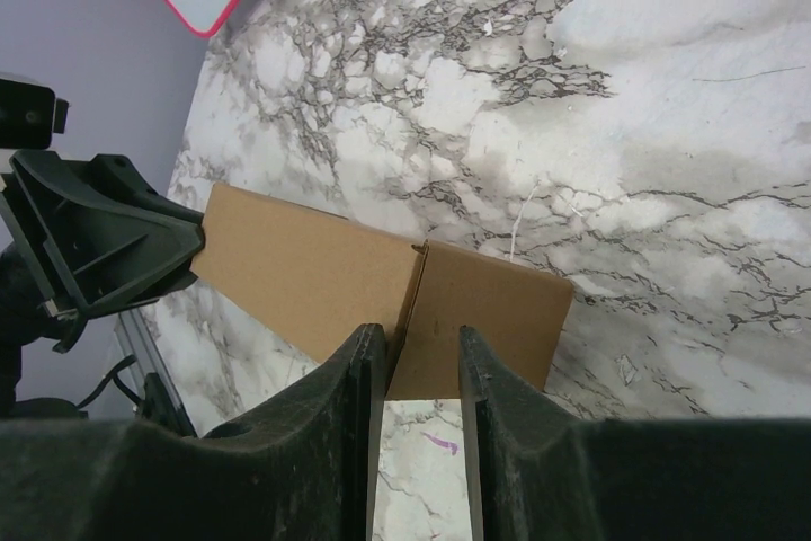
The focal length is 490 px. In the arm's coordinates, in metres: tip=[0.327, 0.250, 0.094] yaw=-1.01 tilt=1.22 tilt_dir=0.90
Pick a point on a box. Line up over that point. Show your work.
Box: pixel (322, 275)
Spot straight below the gripper: (444, 337)
Gap right in the image ~ -0.045 m
Gap up in the image ~ 0.025 m
Image right, in the arm's axes = (cos(yaw), sin(yaw)) = (cos(-1.01), sin(-1.01)) = (0.532, -0.847)
Image up, in the arm's axes = (-sin(yaw), cos(yaw)) = (0.847, 0.532)
Move = gap right * image right + gap up * image up = -0.045 * (0.532, -0.847) + 0.025 * (0.847, 0.532) = (-0.003, 0.051) m
Target = tip + move = (0.327, 0.250) + (-0.003, 0.051) = (0.324, 0.301) m
Distance to move = sqrt((-0.003)**2 + 0.051**2) = 0.051 m
Lined up before moving (within 0.02 m)? 0.051 >= 0.02, so no
